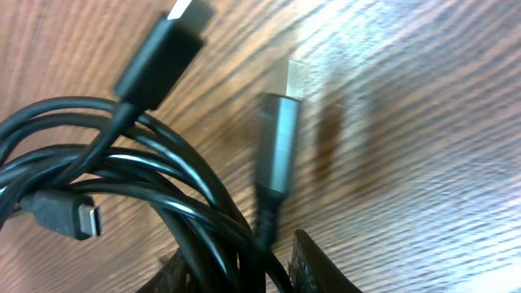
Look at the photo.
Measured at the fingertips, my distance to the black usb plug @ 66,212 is 63 mm.
